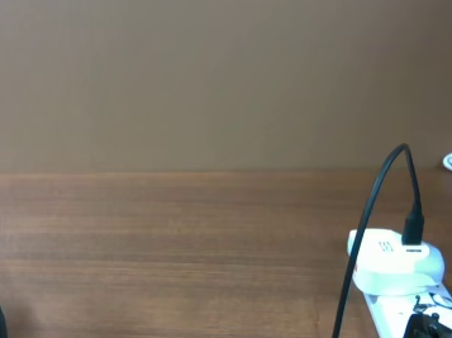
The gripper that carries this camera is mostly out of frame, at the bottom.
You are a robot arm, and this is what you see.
Along the gripper's pointing direction, how far is the fingertip plane from the socket located at [410, 286] (cm)? Tell me briefly.
Answer:
About 19.2 centimetres along the axis.
can u tell if the socket located at [410, 286] is left or right of gripper
Tell me briefly.
Answer:
Right, that's it.
